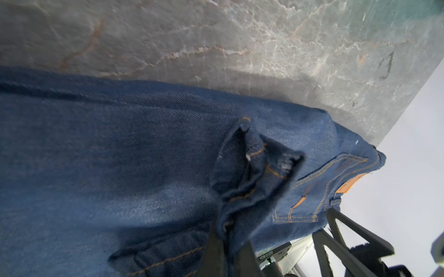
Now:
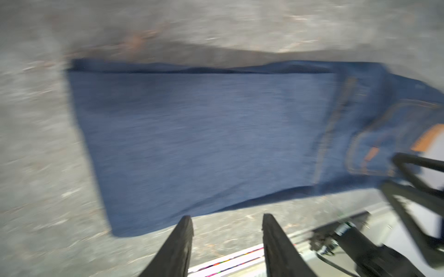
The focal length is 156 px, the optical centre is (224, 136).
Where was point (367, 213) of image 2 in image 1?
[289, 245]
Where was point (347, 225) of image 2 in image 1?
[268, 262]
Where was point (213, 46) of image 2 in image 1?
out of view
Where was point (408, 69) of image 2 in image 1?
[348, 116]
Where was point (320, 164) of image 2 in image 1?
hidden
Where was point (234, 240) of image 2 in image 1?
out of view
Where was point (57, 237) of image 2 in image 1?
out of view
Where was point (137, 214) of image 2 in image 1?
out of view
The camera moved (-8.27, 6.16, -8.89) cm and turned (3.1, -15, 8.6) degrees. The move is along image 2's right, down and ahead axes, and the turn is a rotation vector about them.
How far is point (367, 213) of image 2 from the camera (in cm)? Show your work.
Same point in image 1: (289, 245)
Lens distortion: small, but non-square pixels can throw off triangulation
Depth ≈ 44.9 cm
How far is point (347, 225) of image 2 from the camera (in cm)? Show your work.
Same point in image 1: (268, 262)
Lens distortion: small, but non-square pixels can throw off triangulation
Depth ≈ 40.8 cm
